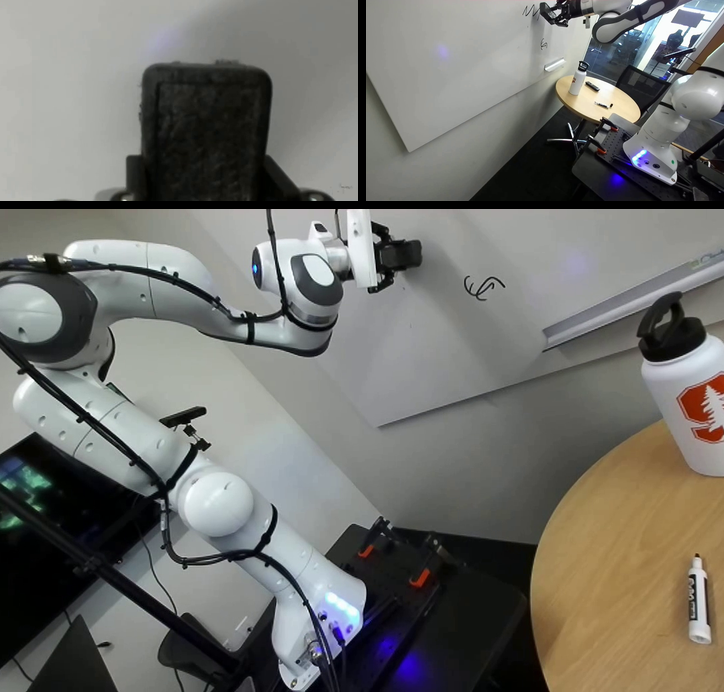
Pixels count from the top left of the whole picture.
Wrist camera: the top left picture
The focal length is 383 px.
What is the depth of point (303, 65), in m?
0.250
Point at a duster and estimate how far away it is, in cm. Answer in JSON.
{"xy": [208, 129], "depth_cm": 14.5}
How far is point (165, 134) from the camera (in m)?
0.146
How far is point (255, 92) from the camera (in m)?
0.140
